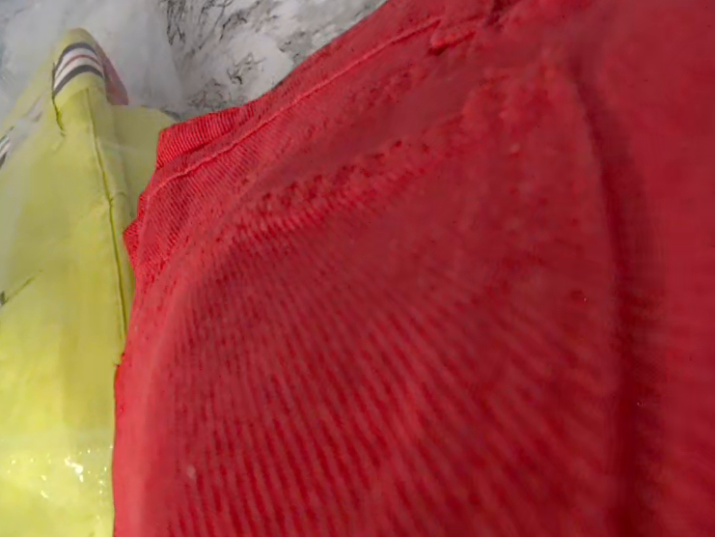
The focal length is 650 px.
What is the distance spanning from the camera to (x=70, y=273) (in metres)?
0.298

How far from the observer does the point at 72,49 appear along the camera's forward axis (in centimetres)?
34.5

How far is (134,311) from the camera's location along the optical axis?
26.0cm

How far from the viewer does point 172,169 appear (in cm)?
29.2

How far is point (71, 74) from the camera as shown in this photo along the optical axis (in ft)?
1.113

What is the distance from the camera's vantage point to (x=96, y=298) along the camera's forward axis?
0.933 feet
